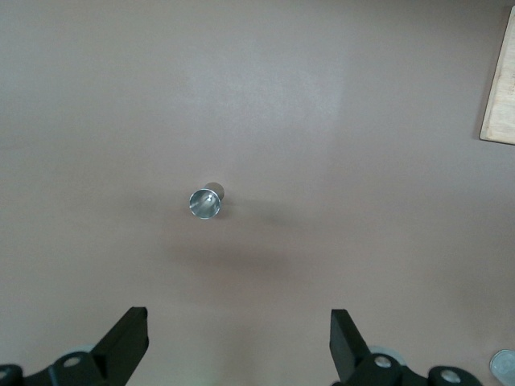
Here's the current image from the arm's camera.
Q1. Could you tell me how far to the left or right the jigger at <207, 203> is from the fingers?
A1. 2.9 inches left

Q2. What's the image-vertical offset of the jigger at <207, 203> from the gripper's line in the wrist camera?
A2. 0.9 inches up

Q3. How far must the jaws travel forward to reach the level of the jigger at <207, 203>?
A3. around 13.1 inches

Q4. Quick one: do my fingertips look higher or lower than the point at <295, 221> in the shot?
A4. lower

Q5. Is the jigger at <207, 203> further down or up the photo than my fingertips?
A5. up

